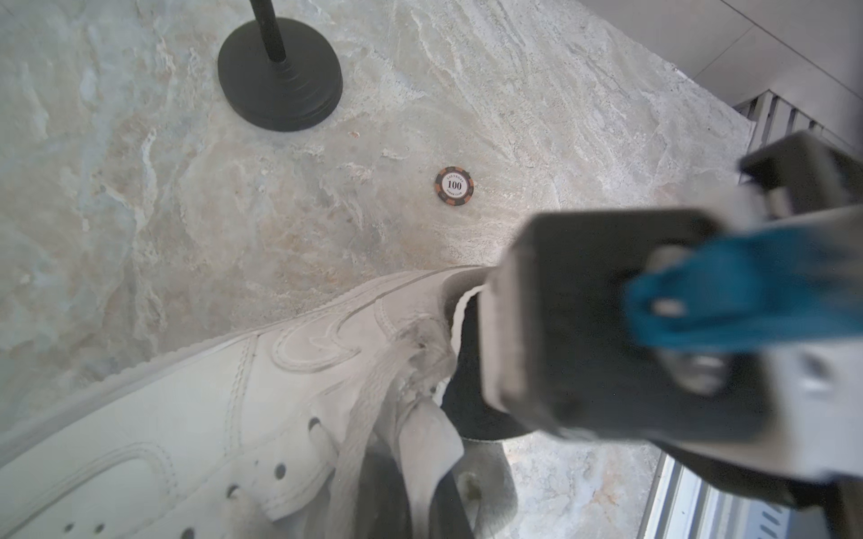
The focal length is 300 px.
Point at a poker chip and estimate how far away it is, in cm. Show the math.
Location: (453, 184)
Edges: (436, 177), (472, 194)
Span in the image = √((472 − 436)² + (194 − 177)²) = 40 px
Real span ≈ 4.0 cm
Depth = focal length × real span ÷ span in the image = 300 × 4.0 ÷ 40 = 30.0 cm
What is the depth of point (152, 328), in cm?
23.0
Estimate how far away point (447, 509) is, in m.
0.065
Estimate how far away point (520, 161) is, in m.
0.326
